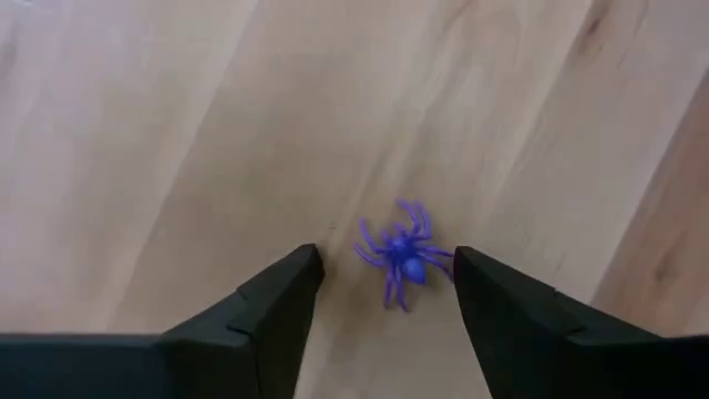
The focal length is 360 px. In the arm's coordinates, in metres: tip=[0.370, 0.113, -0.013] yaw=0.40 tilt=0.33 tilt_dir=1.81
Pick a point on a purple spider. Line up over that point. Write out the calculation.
Purple spider: pixel (401, 254)
Where the gripper would land: (389, 264)
Offset right in the image: about 0.003 m
Offset up in the image: about 0.004 m
Image right, in the arm's axes = (cos(yaw), sin(yaw)) = (cos(0.40), sin(0.40)) = (0.921, 0.389)
Image up, in the arm's axes = (-sin(yaw), cos(yaw)) = (-0.389, 0.921)
Move = offset right * image right + offset up * image up = 0.003 * (0.921, 0.389) + 0.004 * (-0.389, 0.921) = (0.001, 0.005) m
New position = tip + move = (0.370, 0.113) + (0.001, 0.005) = (0.371, 0.118) m
Length of the move = sqrt(0.001^2 + 0.005^2) = 0.005 m
Lined up already (within 0.02 m)? 0.005 < 0.02, so yes
